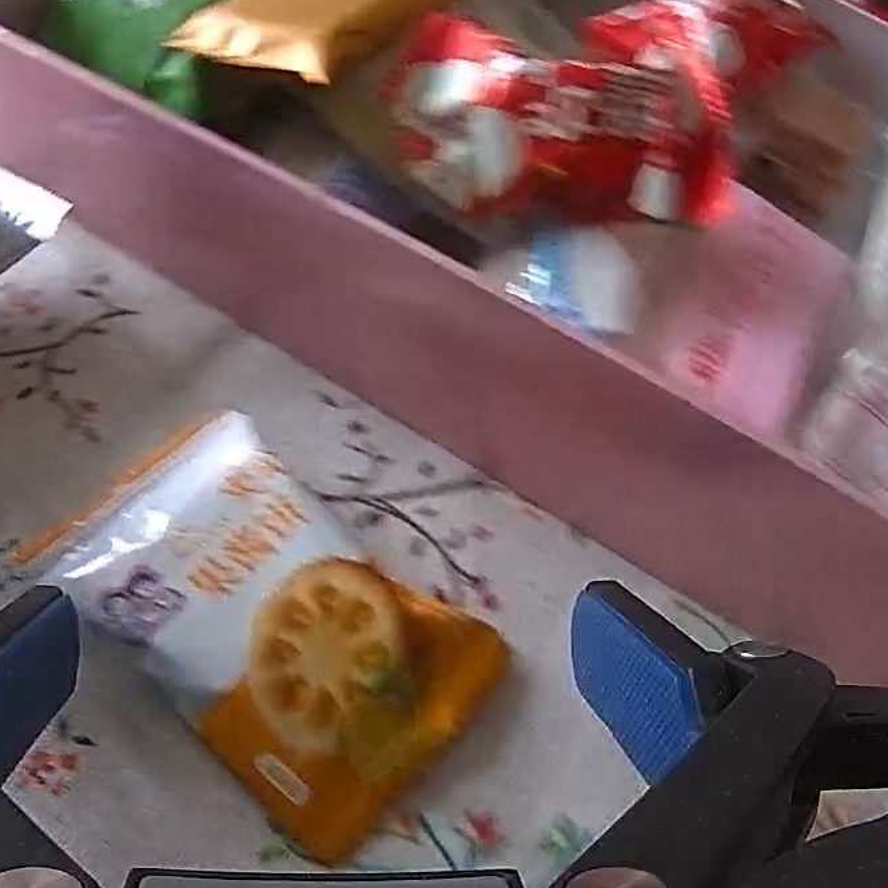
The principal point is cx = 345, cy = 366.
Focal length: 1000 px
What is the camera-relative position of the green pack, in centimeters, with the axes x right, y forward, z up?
-4.9, 21.7, 7.8

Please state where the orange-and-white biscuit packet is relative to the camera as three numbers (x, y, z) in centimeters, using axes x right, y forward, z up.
-0.3, 14.9, -4.7

